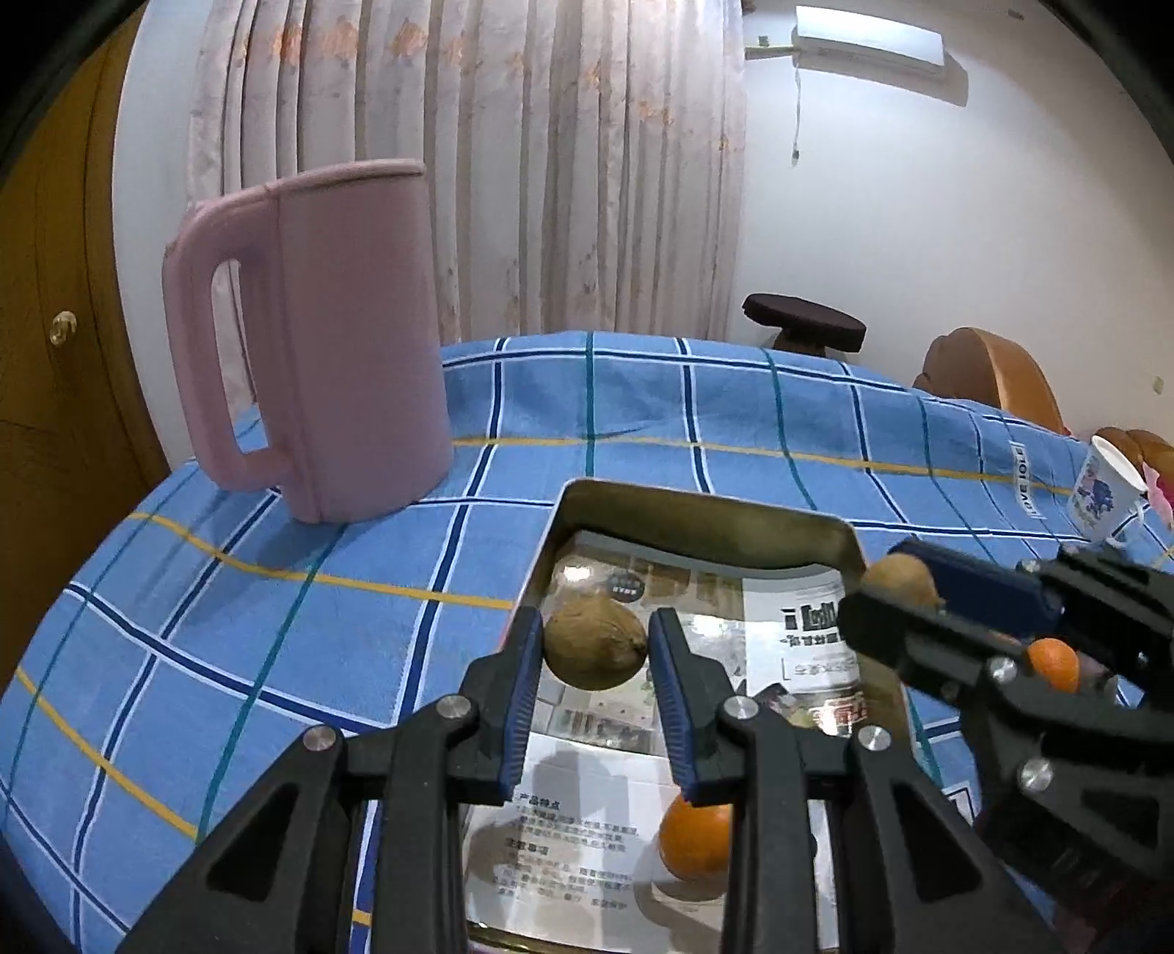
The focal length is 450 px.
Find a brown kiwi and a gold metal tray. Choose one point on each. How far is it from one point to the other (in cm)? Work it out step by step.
Brown kiwi: at (595, 641), depth: about 11.2 cm
Gold metal tray: at (705, 518), depth: about 22.3 cm
Gap in the image plane: about 6.3 cm
Depth gap = 22.3 - 11.2 = 11.1 cm
Total distance = sqrt(gap in the image plane^2 + depth gap^2) = sqrt(6.3^2 + 11.1^2) = 12.8 cm
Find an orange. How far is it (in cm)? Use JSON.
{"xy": [694, 841], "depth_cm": 10.6}
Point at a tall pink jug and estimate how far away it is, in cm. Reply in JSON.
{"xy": [316, 338], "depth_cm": 19.7}
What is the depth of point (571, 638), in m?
0.11
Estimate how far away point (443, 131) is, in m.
0.71
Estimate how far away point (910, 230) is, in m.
1.64
